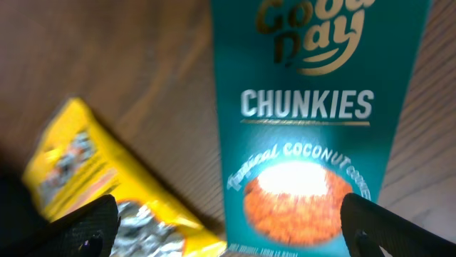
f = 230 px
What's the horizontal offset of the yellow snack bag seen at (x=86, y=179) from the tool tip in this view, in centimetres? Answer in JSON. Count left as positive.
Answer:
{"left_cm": 10.5}
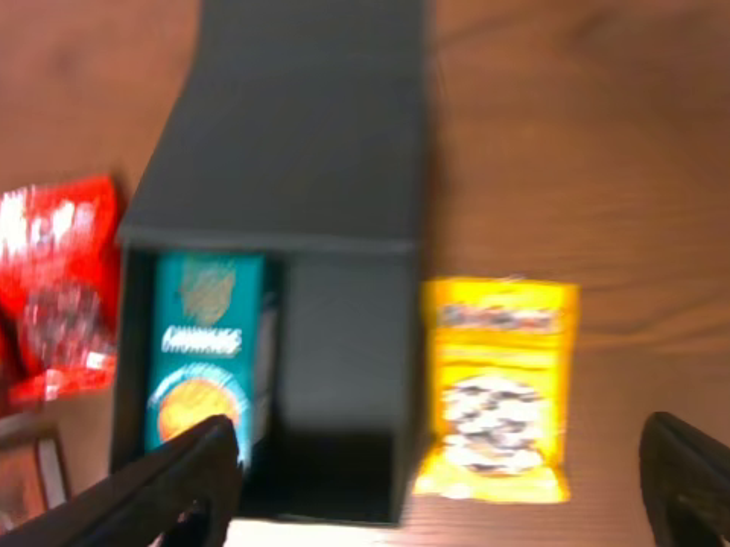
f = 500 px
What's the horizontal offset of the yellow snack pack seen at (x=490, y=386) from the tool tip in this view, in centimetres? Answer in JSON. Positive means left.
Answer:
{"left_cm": -4.2}
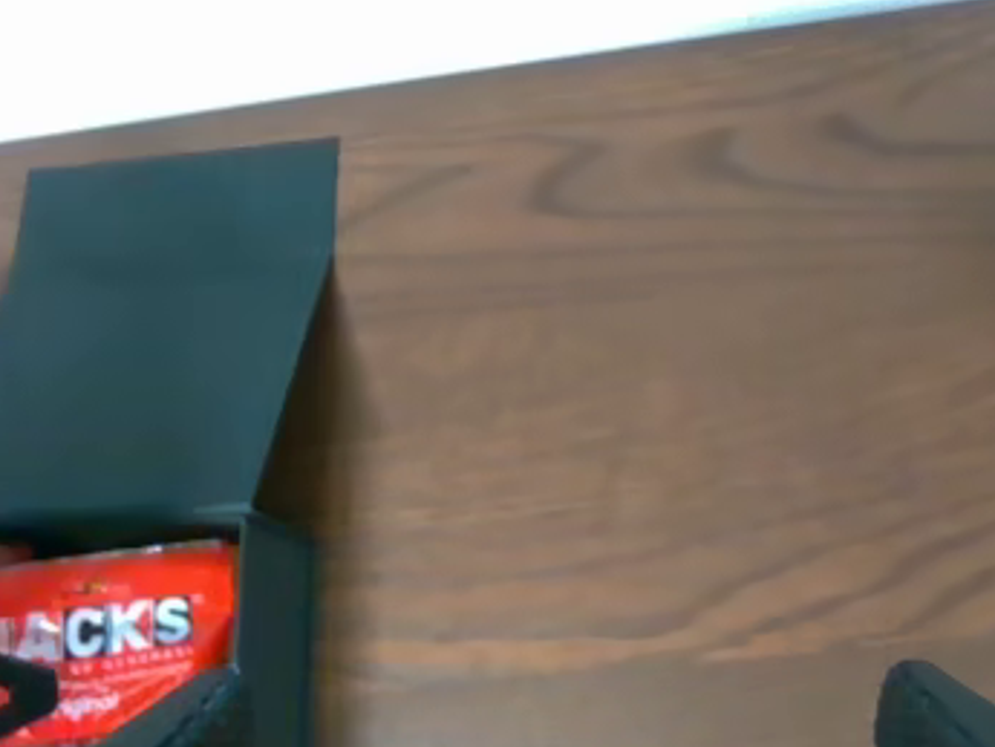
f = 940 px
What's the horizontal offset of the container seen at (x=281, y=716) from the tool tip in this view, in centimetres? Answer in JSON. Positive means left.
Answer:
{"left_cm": 12.6}
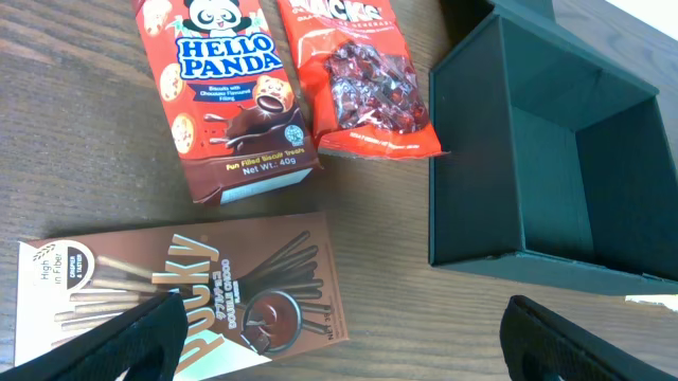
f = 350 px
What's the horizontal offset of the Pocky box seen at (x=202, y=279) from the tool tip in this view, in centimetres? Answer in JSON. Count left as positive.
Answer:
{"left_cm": 7.0}
